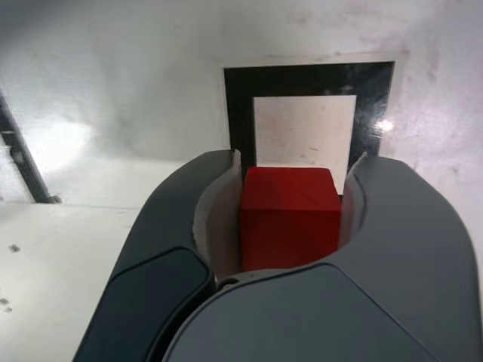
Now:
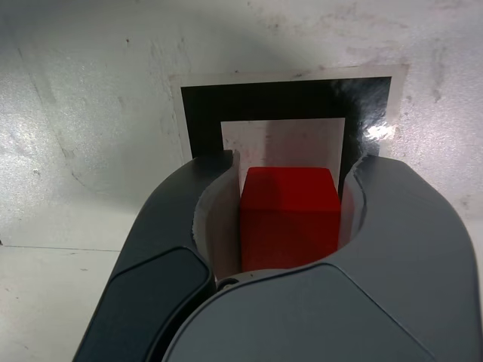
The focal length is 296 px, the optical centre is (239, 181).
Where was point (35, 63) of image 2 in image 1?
[106, 47]
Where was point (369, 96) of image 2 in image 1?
[376, 77]
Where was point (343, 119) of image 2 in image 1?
[355, 96]
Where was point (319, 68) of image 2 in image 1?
[336, 53]
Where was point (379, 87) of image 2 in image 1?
[385, 70]
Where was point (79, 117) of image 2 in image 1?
[137, 92]
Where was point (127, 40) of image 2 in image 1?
[179, 30]
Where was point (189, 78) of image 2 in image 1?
[229, 61]
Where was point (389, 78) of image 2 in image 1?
[393, 62]
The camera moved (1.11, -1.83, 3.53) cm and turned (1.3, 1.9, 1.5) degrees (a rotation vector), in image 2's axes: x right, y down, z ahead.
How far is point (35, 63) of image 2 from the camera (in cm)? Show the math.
Same point in image 1: (106, 47)
Lens distortion: small
Without the rotation = (106, 47) rotated by (-1.3, -1.9, -1.5) degrees = (92, 57)
Disparity in x = 92 − 35 = 57 px
Pixels from centre = 92 − 239 = -147 px
Depth = (focal length × move right − pixels from centre × move ahead) ÷ disparity = (296 × 1.11 − (-147) × 3.53) ÷ 57 = (328.56 − (-518.91)) ÷ 57 = 847.47 ÷ 57 = 14.9 cm
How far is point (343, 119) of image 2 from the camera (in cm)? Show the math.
Same point in image 1: (355, 96)
Lens distortion: small
Without the rotation = (355, 96) rotated by (-1.3, -1.9, -1.5) degrees = (341, 101)
Disparity in y = 101 − 119 = -18 px
Pixels from centre = 101 − 181 = -80 px
Depth = (focal length × move down − pixels from centre × move ahead) ÷ disparity = (296 × (-1.83) − (-80) × 3.53) ÷ (-18) = (-541.68 − (-282.4)) ÷ (-18) = -259.28 ÷ (-18) = 14.4 cm
